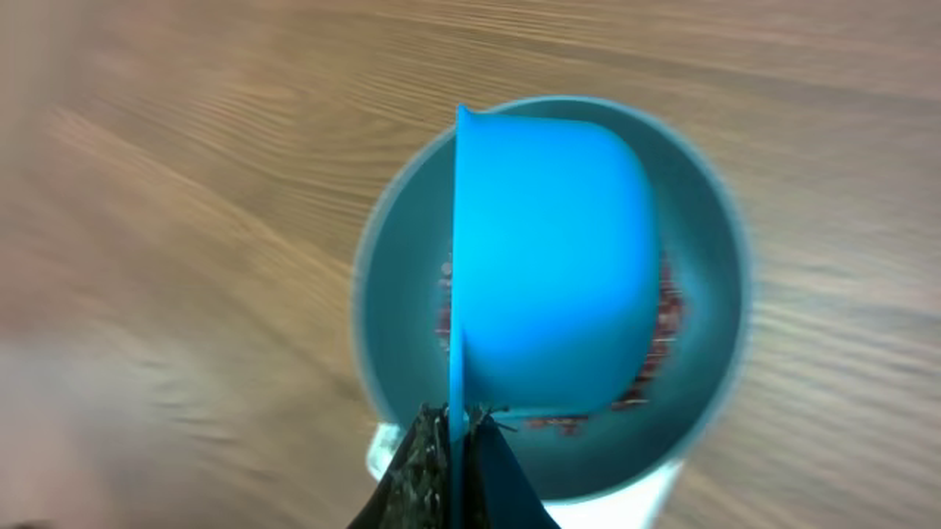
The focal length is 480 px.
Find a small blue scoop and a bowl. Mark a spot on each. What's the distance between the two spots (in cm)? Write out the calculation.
Small blue scoop: at (556, 243), depth ≈ 9.7 cm
Bowl: at (580, 468), depth ≈ 19.6 cm
Gap in the image plane ≈ 9.3 cm
Depth gap = 19.6 − 9.7 = 9.9 cm
Straight-line distance = √(gap in the image plane² + depth gap²) = √(9.3² + 9.9²) = 13.6 cm
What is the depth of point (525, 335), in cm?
9.8
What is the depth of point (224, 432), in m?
0.382
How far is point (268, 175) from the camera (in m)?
0.435
